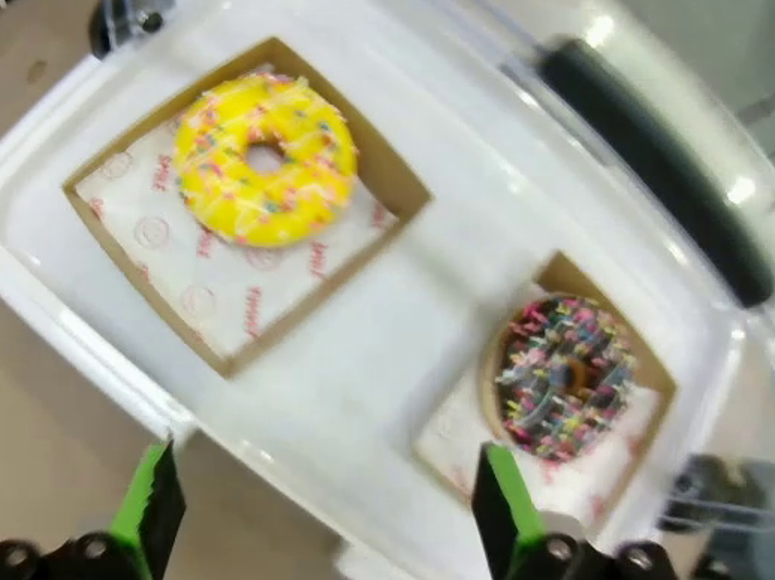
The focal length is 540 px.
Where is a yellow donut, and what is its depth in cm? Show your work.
Location: (277, 207)
Opposite edges: (183, 194), (346, 126)
Span in the image = sqrt((346 - 183)^2 + (194 - 126)^2) = 177 px
Real span ≈ 9.0 cm
Distance = focal length * real span / span in the image = 540 * 9.0 / 177 = 27.5 cm
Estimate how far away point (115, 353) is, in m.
0.245
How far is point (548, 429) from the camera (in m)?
0.262
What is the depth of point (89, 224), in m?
0.242
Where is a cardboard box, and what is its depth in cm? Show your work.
Location: (386, 175)
Opposite edges: (138, 289), (352, 106)
Span in the image = sqrt((352 - 138)^2 + (289 - 106)^2) = 282 px
Real span ≈ 14.5 cm
Distance = focal length * real span / span in the image = 540 * 14.5 / 282 = 27.8 cm
